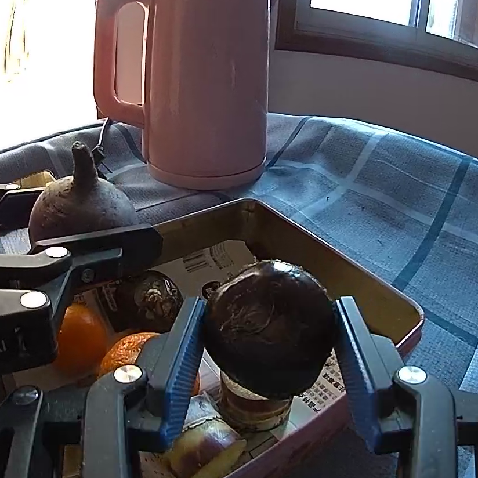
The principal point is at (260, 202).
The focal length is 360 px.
[request] Where is the pink kettle located with respect to the camera? Answer as x, y, z in centimeters, with axes x right, y down, z forward.
[reply] [-6.2, -9.7, 33.4]
